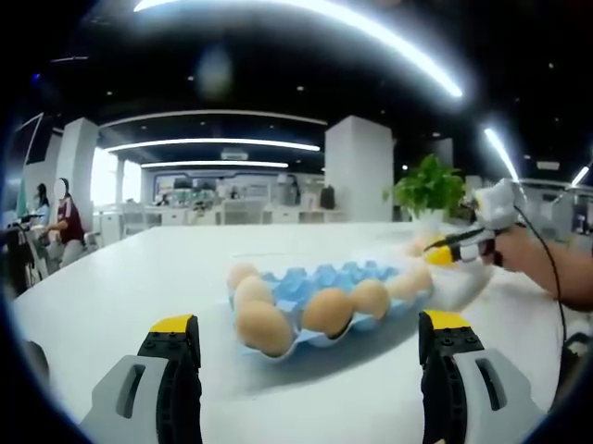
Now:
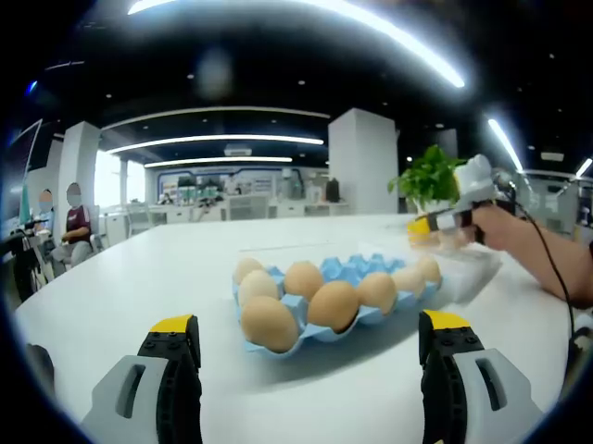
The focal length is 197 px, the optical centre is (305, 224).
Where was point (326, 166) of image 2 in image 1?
[322, 173]
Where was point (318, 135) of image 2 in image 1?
[315, 142]
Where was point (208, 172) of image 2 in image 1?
[204, 175]
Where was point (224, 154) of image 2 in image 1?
[221, 157]
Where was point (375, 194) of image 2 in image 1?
[370, 202]
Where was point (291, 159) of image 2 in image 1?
[287, 165]
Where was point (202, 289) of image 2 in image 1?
[197, 293]
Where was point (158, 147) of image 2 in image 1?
[156, 148]
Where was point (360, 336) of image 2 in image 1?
[354, 342]
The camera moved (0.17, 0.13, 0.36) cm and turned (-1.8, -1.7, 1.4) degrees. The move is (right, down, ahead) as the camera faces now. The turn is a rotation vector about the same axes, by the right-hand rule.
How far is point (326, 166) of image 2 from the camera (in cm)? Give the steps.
Same point in image 1: (322, 173)
Lens distortion: small
With the camera's turn undone = (322, 173) rotated by (1.8, 1.7, -1.4) degrees = (327, 166)
Disparity in x = 327 - 326 = 1 px, too small to triangulate
Estimated depth ≈ 606.4 cm
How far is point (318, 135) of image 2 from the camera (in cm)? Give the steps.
Same point in image 1: (315, 142)
Lens distortion: too large to triangulate
Estimated depth ≈ 485.3 cm
